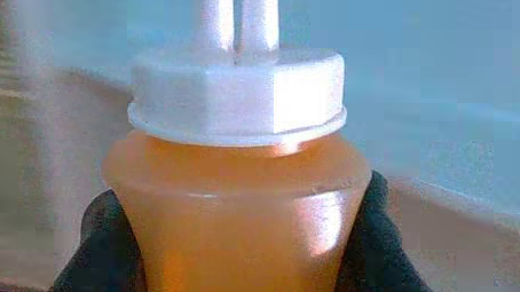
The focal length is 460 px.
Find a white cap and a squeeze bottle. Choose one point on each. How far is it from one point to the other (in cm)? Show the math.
White cap: pixel (206, 92), depth ≈ 6.2 cm
Squeeze bottle: pixel (237, 182), depth ≈ 6.4 cm
Difference in the image plane ≈ 1.3 cm
Depth difference = 6.4 - 6.2 = 0.2 cm
Distance = sqrt(difference in the image plane^2 + depth difference^2) = sqrt(1.3^2 + 0.2^2) = 1.3 cm
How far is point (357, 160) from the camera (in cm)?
7.3
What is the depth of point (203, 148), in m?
0.069
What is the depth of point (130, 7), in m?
0.283
